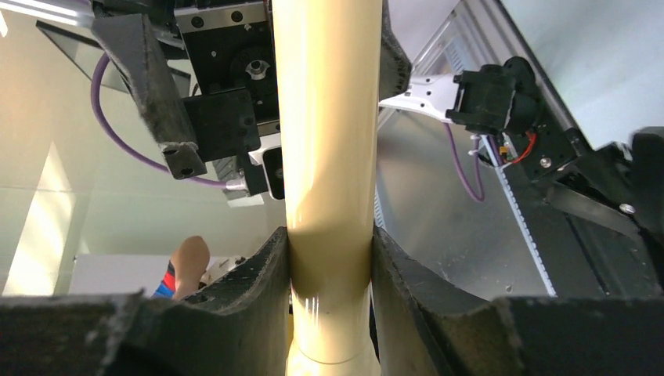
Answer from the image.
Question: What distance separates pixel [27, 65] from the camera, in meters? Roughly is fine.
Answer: 1.04 m

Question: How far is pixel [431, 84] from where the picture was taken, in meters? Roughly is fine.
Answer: 0.46 m

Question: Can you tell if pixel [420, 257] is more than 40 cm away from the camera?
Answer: Yes

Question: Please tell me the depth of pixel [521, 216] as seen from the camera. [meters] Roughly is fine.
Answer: 0.51 m

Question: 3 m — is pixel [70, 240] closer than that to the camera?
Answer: Yes

